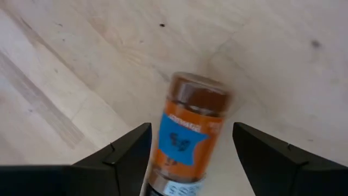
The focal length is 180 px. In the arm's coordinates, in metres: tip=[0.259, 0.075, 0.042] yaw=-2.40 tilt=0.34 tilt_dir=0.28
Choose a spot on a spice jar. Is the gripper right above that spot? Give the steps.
Spice jar: at (189, 135)
Going straight down, the gripper lands at: (192, 128)
Offset right in the picture: about -0.001 m
Offset up in the picture: about -0.004 m
Picture right, in the arm's axes = (cos(yaw), sin(yaw)) = (cos(-2.40), sin(-2.40)) = (-0.737, -0.675)
Picture up, in the arm's axes = (-sin(yaw), cos(yaw)) = (0.675, -0.737)
Move = offset right * picture right + offset up * picture up = -0.001 * (-0.737, -0.675) + (-0.004) * (0.675, -0.737) = (-0.002, 0.004) m
Target = tip + move = (0.259, 0.075) + (-0.002, 0.004) = (0.257, 0.079) m
Distance to move = sqrt((-0.002)^2 + 0.004^2) = 0.004 m
Lined up (within 0.02 m)? 0.004 < 0.02, so yes
